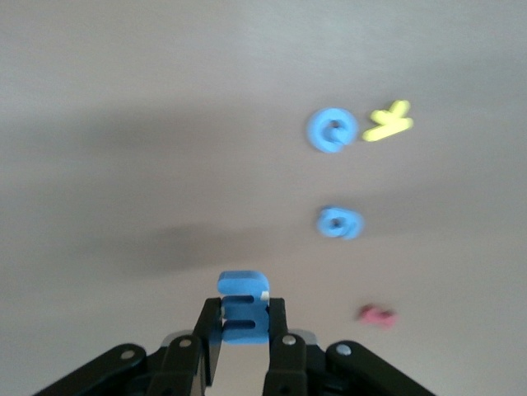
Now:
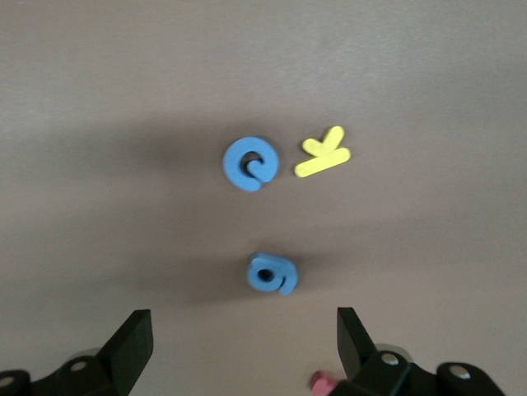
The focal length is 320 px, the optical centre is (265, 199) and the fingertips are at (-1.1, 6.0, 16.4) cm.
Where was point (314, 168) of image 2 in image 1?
[382, 134]
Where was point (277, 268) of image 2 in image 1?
[346, 216]
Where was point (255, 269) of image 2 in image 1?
[328, 219]
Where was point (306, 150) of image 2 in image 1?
[377, 119]
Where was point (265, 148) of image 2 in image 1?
[345, 118]
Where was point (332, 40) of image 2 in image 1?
[401, 30]
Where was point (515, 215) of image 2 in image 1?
out of view
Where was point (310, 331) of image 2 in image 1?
[366, 269]
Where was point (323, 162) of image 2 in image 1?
[390, 129]
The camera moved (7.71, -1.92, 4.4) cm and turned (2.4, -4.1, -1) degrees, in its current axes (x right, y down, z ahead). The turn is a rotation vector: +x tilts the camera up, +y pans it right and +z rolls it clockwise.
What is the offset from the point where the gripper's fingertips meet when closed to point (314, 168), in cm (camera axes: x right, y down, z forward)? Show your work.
In image 1: (382, 134)
Lens distortion: small
Without the rotation = (382, 134) rotated by (-2.4, 4.1, 1) degrees = (409, 148)
Shift in x = 409 - 314 = 95 px
Pixels from centre = 409 - 265 = 144 px
Depth = (focal length × move right - pixels from centre × move ahead) / shift = (320 × 7.71 - 144 × 4.4) / 95 = (2467.2 - 633.6) / 95 = 1833.6 / 95 = 19.3 cm
Right of the camera = (x - centre x) × depth / focal length = (314 - 265) × 19.3 / 320 = 3.0 cm
Down from the camera = (y - centre y) × depth / focal length = (168 - 199) × 19.3 / 320 = -1.9 cm
From the fingertips = (right, down, depth) - fingertips = (3.0, -1.9, 19.3) - (-1.1, 6.0, 16.4) = (4.1, -7.9, 2.9) cm
Would closing now pinch that exact spot? no
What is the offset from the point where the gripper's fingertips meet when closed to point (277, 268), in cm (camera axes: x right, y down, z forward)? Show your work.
In image 1: (346, 216)
Lens distortion: small
Without the rotation = (346, 216) rotated by (-2.4, 4.1, 1) degrees = (371, 232)
Shift in x = 371 - 277 = 94 px
Pixels from centre = 371 - 265 = 106 px
Depth = (focal length × move right - pixels from centre × move ahead) / shift = (320 × 7.71 - 106 × 4.4) / 94 = (2467.2 - 466.4) / 94 = 2000.8 / 94 = 21.3 cm
Right of the camera = (x - centre x) × depth / focal length = (277 - 265) × 21.3 / 320 = 0.8 cm
Down from the camera = (y - centre y) × depth / focal length = (268 - 199) × 21.3 / 320 = 4.6 cm
From the fingertips = (right, down, depth) - fingertips = (0.8, 4.6, 21.3) - (-1.1, 6.0, 16.4) = (1.9, -1.4, 4.9) cm
Would closing now pinch that exact spot? no
